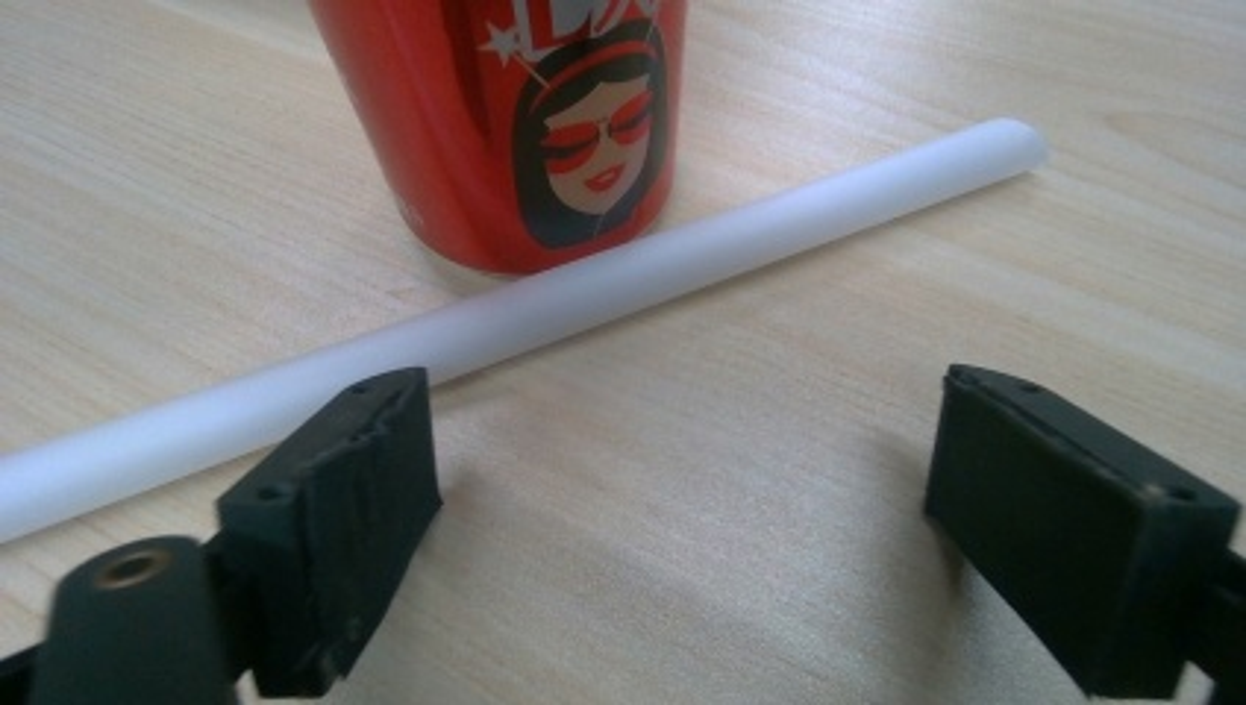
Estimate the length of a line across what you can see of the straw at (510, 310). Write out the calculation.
Real span ~ 1.2 cm
Edges: (502, 287), (525, 350)
Apparent span = sqrt((525 - 502)**2 + (350 - 287)**2) = 67 px
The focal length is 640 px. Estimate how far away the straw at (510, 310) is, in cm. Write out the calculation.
Distance = focal length * real span / apparent span = 640 * 1.2 / 67 = 11.5 cm
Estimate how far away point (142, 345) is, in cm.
11.5
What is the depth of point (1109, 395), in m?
0.110
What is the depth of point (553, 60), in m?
0.081
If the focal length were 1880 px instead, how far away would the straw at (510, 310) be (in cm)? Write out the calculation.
Distance = focal length * real span / apparent span = 1880 * 1.2 / 67 = 33.7 cm
